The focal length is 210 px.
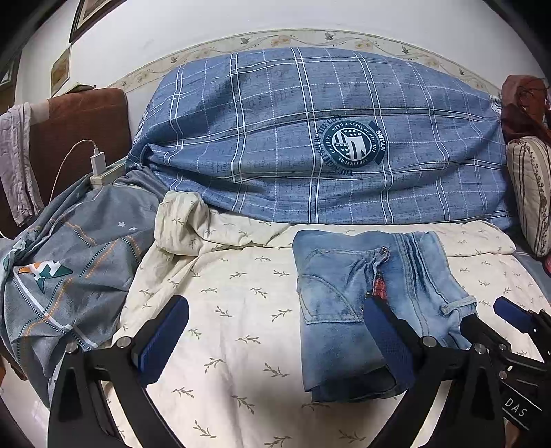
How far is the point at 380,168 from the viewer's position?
1.282ft

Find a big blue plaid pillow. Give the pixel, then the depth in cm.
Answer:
[310, 138], 40.2 cm

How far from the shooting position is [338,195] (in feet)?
1.29

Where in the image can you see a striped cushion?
[530, 193]

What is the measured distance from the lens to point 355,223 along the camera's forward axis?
0.39m

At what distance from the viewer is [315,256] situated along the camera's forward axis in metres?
0.24

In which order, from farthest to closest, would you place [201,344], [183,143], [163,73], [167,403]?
[163,73], [183,143], [201,344], [167,403]

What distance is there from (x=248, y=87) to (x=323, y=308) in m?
0.47

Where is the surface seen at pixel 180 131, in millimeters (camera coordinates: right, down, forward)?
(-221, -249, 419)

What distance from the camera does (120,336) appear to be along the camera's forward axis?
0.20 metres

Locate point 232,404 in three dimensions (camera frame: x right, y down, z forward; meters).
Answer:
(-0.040, 0.159, 0.151)

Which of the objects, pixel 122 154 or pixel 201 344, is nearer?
pixel 201 344

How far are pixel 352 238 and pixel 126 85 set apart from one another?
43.06 inches

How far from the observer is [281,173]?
397 mm

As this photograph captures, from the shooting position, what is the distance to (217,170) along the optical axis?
1.262ft

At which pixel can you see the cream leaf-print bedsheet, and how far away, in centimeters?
(234,310), 25.4 centimeters

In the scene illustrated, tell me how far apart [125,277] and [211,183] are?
25.7cm

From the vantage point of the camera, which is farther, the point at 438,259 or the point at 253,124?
the point at 253,124

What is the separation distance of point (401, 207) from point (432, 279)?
229 mm

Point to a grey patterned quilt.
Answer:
(69,269)

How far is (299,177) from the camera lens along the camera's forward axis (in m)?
0.41
